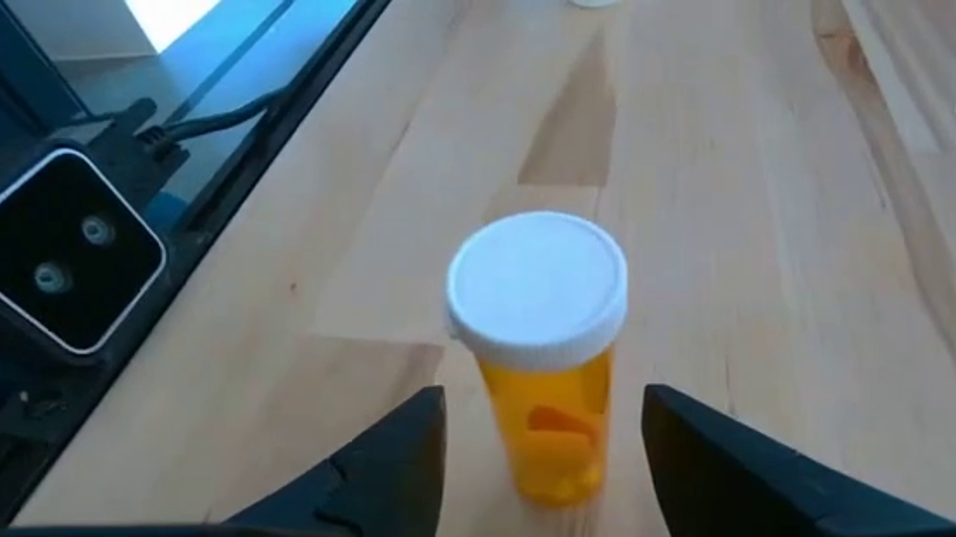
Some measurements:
Aligning the claw with the orange medicine bottle @ (x=537, y=273) in the gripper's frame takes one centimetre left and three centimetres up.
The orange medicine bottle @ (x=537, y=273) lies at roughly eight centimetres from the camera.
